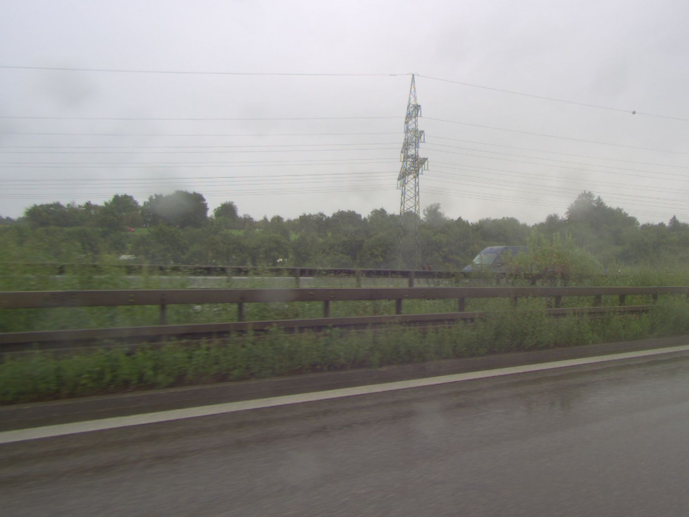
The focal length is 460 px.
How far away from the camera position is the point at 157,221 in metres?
81.7

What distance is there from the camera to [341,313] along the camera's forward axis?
776cm

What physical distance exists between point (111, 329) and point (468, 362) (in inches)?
201

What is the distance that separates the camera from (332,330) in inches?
262

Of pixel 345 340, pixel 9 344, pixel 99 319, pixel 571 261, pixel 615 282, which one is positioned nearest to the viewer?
pixel 9 344

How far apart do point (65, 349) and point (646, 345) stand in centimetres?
947

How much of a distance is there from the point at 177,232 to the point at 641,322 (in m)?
80.7

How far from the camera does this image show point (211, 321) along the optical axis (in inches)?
275

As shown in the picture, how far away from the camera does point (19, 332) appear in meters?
5.30

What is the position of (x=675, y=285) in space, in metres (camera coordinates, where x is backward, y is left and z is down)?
(-10.90, -8.33, 0.64)

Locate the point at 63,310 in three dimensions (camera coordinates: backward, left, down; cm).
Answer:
(-606, 344, 62)

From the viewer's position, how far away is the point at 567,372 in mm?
8497

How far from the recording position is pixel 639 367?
31.4ft

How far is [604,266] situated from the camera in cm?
1261

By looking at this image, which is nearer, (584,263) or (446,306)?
(446,306)

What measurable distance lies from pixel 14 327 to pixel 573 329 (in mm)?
8792

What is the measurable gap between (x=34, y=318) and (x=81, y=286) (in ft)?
3.17

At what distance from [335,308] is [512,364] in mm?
2971

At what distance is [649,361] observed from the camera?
32.7 ft

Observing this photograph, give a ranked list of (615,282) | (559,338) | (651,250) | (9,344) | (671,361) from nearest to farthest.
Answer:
1. (9,344)
2. (559,338)
3. (671,361)
4. (615,282)
5. (651,250)

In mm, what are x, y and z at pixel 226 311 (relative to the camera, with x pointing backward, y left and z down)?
(-7209, 1774, 778)

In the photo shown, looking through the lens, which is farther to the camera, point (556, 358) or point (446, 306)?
point (446, 306)

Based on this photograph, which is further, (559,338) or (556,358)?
(559,338)
